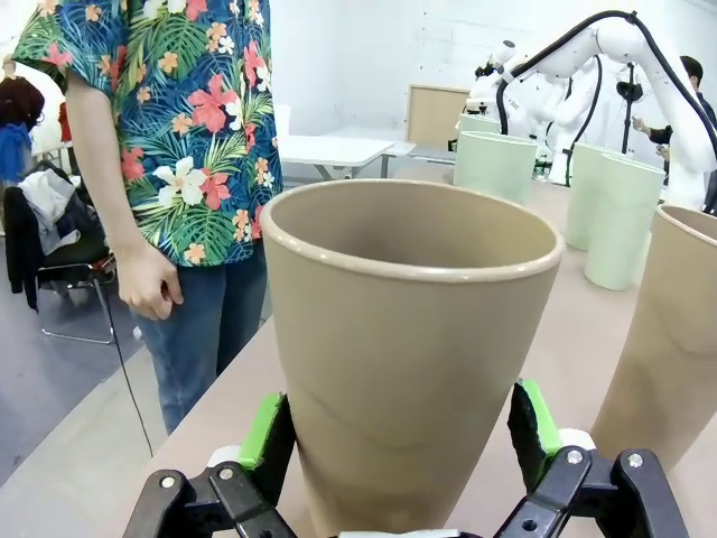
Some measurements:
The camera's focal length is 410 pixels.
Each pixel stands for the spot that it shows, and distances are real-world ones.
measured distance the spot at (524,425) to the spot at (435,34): 383 centimeters
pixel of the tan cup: (415,337)
